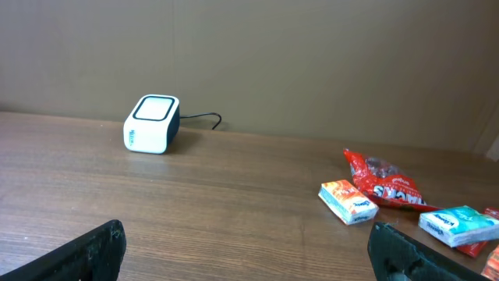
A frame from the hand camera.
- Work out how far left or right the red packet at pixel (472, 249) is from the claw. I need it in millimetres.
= 295 to the right
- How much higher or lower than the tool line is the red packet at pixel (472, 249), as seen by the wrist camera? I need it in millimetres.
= 197 down
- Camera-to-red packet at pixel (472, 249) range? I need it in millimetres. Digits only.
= 330
